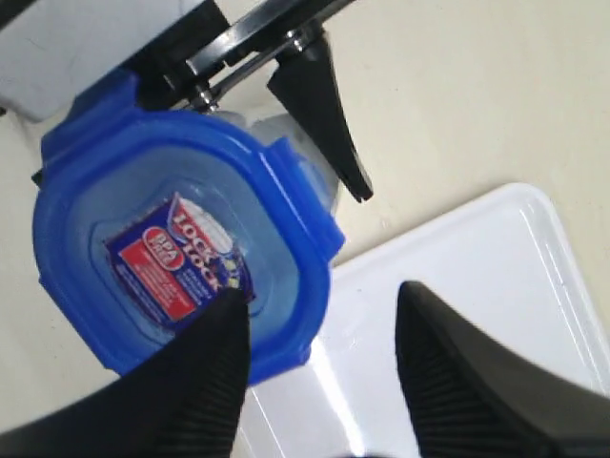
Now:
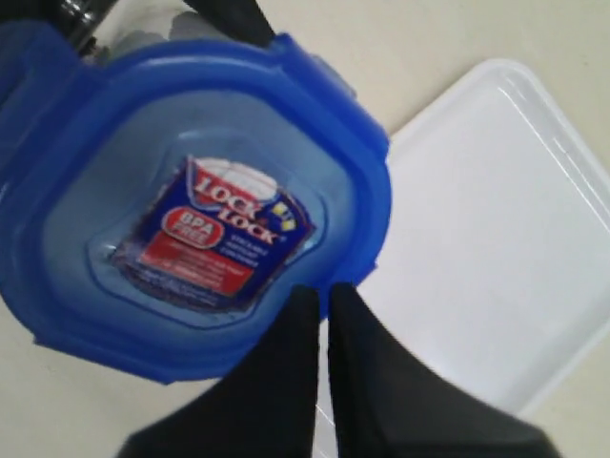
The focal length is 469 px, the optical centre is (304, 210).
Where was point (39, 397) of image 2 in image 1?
[36, 378]
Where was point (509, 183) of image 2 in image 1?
[506, 296]
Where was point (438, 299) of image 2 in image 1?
hidden
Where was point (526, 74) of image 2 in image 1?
[546, 205]
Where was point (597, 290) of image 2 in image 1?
hidden
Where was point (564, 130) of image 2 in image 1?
[567, 262]
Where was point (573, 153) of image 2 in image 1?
[569, 284]
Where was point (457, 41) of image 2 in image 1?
[494, 159]
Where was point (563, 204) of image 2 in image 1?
[549, 328]
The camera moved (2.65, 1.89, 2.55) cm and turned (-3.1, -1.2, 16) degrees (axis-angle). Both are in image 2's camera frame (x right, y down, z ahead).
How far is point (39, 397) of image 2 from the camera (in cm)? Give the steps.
Match in image 1: (36, 378)
Lens distortion: small
Corrected for the turn = (36, 378) rotated by (3.1, 1.2, -16) degrees = (105, 412)
Disparity in x = 105 - 39 = 66 px
Pixels from centre = 105 - 304 = -199 px
Depth = (focal length × move right - pixels from centre × move ahead) / disparity = (469 × 2.65 - (-199) × 2.55) / 66 = (1242.85 - (-507.45)) / 66 = 1750.3 / 66 = 26.5 cm
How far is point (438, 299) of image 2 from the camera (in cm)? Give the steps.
Match in image 1: hidden, so can't triangulate
Estimated depth ≈ 31.6 cm
